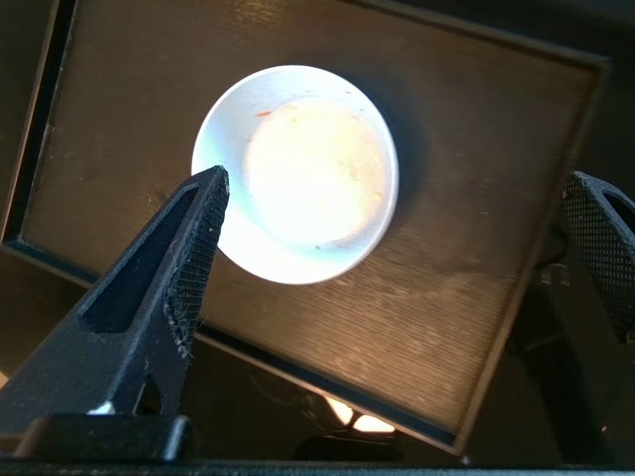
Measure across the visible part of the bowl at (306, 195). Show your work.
Actual span ≈ 12.5 cm
Opposite edges: (261, 70), (335, 275)
Span in pixels = sqrt((335 - 261)^2 + (275 - 70)^2) = 218 px
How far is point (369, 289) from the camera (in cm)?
31.3
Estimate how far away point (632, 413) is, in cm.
27.5
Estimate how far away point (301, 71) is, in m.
0.276
